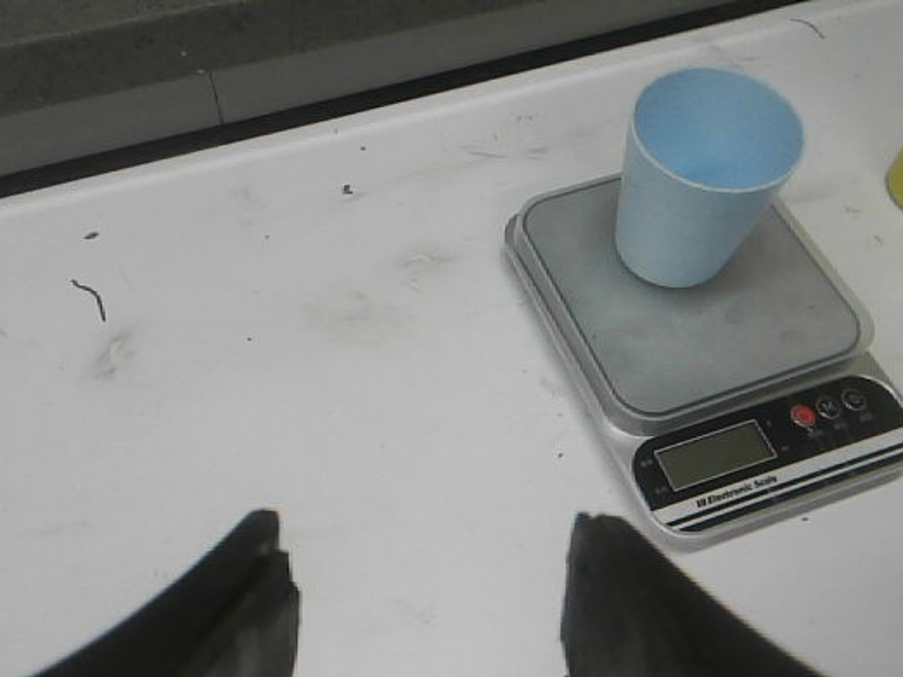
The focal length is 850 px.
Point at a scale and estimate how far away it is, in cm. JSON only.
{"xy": [741, 402], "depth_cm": 40.7}
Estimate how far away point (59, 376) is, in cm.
43.4
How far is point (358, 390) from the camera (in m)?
0.435
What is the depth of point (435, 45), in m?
0.530
